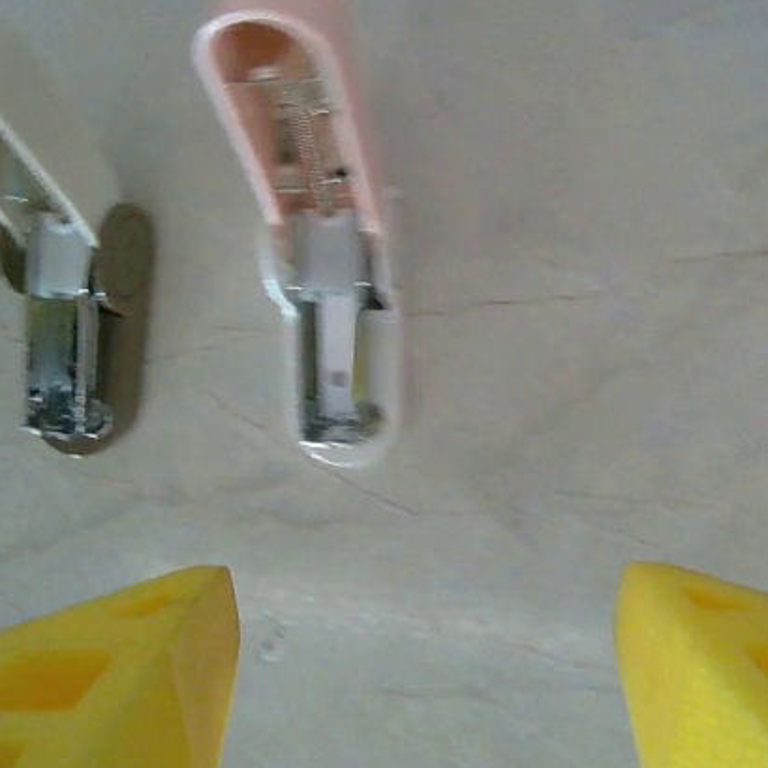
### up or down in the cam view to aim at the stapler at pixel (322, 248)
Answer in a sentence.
Move up in the image.

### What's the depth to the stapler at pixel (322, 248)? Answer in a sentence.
It's roughly 16.1cm from the lens.

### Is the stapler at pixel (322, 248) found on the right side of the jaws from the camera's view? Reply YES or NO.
NO

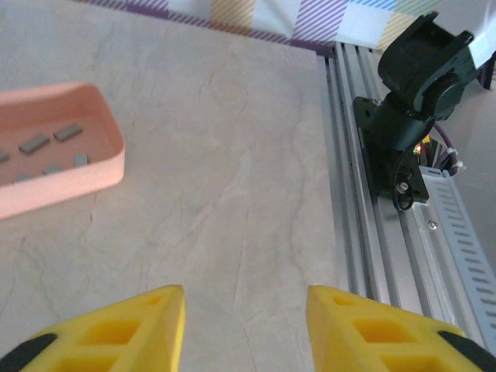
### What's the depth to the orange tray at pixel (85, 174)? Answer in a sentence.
It's roughly 27.2cm from the lens.

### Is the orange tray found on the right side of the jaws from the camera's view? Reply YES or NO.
NO

